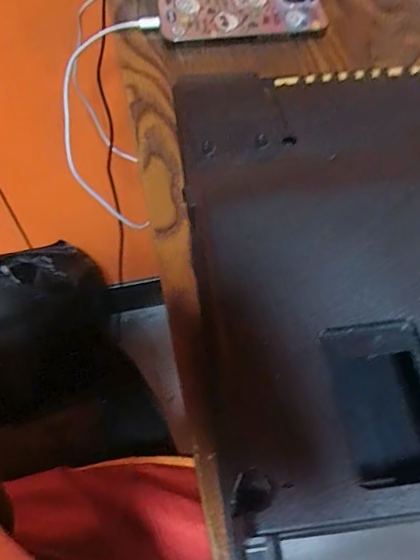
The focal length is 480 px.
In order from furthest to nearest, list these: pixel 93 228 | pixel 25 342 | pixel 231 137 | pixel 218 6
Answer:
pixel 93 228 → pixel 25 342 → pixel 218 6 → pixel 231 137

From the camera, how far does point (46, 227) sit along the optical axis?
109.4 centimetres

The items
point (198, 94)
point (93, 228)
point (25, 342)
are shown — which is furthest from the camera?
point (93, 228)

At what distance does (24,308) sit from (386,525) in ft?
1.478

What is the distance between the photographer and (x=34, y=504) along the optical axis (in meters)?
0.369

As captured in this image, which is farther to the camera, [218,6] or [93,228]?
[93,228]

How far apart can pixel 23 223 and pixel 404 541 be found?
42.02 inches

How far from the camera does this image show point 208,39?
1.311 ft

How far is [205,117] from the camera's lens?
31.8 cm

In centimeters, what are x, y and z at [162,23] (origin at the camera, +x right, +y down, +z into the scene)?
(-4.0, -21.3, 40.8)

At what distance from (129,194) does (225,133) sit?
458 mm

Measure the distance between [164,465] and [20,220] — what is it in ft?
2.629

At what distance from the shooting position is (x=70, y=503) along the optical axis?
378 mm

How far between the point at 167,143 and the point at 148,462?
29.9 cm

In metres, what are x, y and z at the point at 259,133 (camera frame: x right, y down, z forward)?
(0.029, -0.088, 0.291)

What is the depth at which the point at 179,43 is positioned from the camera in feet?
1.309

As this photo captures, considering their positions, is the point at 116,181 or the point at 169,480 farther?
the point at 116,181

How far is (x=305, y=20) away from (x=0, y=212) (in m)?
0.810

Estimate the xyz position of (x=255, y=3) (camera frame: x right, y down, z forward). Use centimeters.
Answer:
(3.9, -23.4, 41.4)

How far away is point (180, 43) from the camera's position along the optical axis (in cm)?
39.9

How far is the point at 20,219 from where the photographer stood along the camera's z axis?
1089 mm

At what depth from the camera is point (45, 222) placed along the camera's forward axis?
1.077 m

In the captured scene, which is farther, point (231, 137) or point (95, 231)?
point (95, 231)
